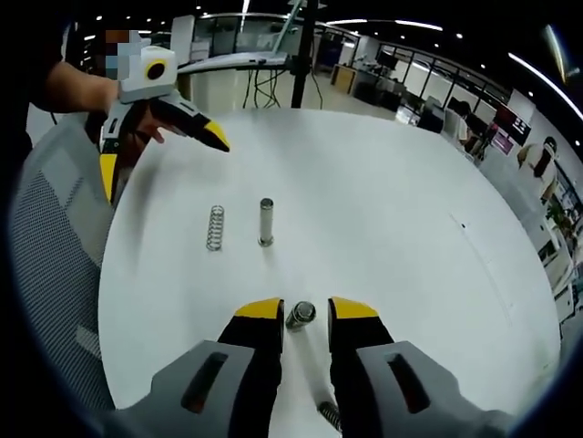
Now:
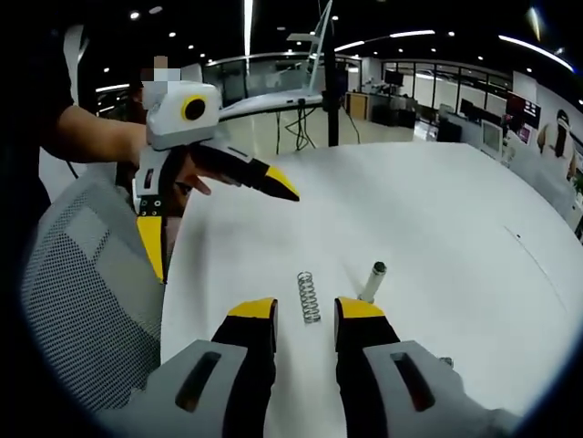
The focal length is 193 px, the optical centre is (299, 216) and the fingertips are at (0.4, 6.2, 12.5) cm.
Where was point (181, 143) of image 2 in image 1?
[143, 98]
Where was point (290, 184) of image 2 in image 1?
[224, 137]
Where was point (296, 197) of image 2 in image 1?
[227, 148]
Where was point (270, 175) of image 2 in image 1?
[208, 128]
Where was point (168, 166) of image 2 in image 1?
[129, 116]
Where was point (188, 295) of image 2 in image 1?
[130, 230]
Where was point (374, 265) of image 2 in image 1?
[261, 201]
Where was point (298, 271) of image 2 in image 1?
[213, 205]
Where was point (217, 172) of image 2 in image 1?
[169, 123]
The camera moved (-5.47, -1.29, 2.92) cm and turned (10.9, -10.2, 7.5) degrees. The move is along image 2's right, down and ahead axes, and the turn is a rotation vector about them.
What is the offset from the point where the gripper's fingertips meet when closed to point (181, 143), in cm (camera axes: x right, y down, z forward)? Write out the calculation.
Match in image 1: (143, 98)
Lens distortion: too large to triangulate
Estimated depth ≈ 15.8 cm
Right of the camera ≈ -11.8 cm
Down from the camera ≈ -7.3 cm
Offset = (right, down, depth) - fingertips = (-11.8, -7.3, 15.8) - (0.4, 6.2, 12.5) = (-12.2, -13.5, 3.3) cm
Between the fingers? no
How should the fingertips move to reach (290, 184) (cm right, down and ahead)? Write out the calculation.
Match in image 1: (224, 137)
Lens distortion: too large to triangulate
Estimated depth ≈ 21.4 cm
Right of the camera = (x - centre x) × depth / focal length = (290 - 299) × 21.4 / 193 = -1.0 cm
Down from the camera = (y - centre y) × depth / focal length = (184 - 216) × 21.4 / 193 = -3.5 cm
Offset = (right, down, depth) - fingertips = (-1.0, -3.5, 21.4) - (0.4, 6.2, 12.5) = (-1.4, -9.7, 8.9) cm
Between the fingers? no
